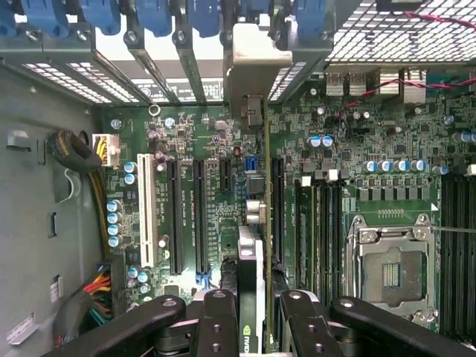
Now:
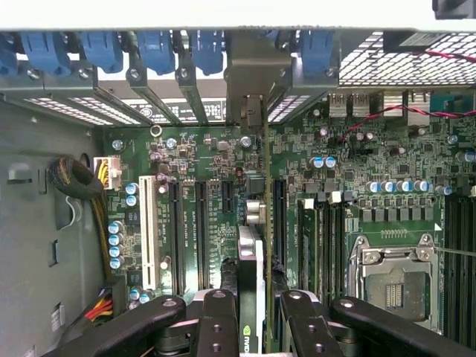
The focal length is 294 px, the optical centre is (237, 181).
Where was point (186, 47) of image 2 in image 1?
[183, 12]
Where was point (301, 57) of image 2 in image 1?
[296, 20]
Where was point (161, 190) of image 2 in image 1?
[159, 168]
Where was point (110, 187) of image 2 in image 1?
[108, 163]
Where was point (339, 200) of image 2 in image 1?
[336, 178]
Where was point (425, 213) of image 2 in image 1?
[422, 193]
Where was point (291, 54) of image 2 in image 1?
[286, 18]
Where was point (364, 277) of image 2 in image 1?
[361, 256]
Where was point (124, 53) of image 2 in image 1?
[122, 16]
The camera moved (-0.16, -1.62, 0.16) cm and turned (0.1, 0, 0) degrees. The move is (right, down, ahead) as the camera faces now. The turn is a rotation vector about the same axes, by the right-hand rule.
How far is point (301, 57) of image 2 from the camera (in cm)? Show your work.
In image 1: (296, 20)
Lens distortion: small
With the camera's turn undone = (296, 20) rotated by (-0.1, 0, 0) degrees = (296, 21)
Shift in y = 21 - 57 = -36 px
Pixels from centre = 21 - 181 = -160 px
Depth = (focal length * move down - pixels from centre * move ahead) / shift = (294 * (-1.62) - (-160) * 0.16) / (-36) = (-476.28 - (-25.6)) / (-36) = -450.68 / (-36) = 12.5 cm
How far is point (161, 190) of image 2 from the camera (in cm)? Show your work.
In image 1: (159, 168)
Lens distortion: small
With the camera's turn undone = (159, 168) rotated by (-0.1, 0, 0) degrees = (159, 169)
Shift in y = 169 - 190 = -21 px
Pixels from centre = 169 - 181 = -12 px
Depth = (focal length * move down - pixels from centre * move ahead) / shift = (294 * (-1.62) - (-12) * 0.16) / (-21) = (-476.28 - (-1.92)) / (-21) = -474.36 / (-21) = 22.6 cm
